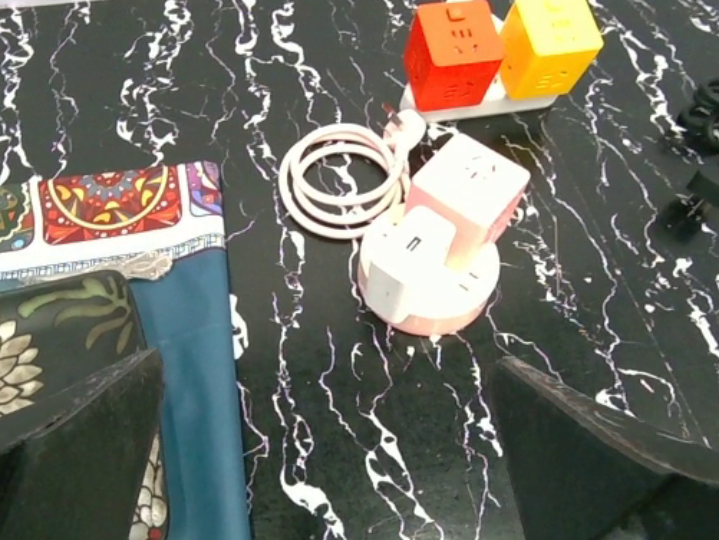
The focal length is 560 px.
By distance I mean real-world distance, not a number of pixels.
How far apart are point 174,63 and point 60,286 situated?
10.45 inches

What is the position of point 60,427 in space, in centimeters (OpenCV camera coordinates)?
(-5.0, 2.6, 8.9)

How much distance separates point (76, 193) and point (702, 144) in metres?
0.548

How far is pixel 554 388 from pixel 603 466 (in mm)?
29

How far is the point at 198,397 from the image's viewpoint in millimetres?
357

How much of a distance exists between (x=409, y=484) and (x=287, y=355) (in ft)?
0.388

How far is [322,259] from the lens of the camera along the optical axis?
0.432 meters

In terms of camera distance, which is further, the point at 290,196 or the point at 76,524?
the point at 290,196

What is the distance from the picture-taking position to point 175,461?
1.109 feet

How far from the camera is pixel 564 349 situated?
0.406m

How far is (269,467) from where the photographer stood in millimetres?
347

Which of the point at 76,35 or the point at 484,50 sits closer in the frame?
the point at 484,50

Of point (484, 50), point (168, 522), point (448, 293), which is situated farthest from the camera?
point (484, 50)

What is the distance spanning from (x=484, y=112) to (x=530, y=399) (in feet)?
1.436

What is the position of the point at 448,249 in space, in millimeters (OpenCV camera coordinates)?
(56, -13, 359)

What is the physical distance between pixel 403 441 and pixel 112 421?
276 mm

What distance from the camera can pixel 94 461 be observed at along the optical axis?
101mm

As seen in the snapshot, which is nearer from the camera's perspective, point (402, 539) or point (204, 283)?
point (402, 539)

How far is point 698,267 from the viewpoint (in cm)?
45.3

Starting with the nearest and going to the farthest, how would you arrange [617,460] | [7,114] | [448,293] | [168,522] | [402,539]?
[617,460], [168,522], [402,539], [448,293], [7,114]

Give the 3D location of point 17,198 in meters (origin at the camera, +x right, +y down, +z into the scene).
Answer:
(-0.267, -0.056, 0.427)

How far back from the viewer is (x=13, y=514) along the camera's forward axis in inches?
2.95

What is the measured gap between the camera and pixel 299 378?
0.380 m
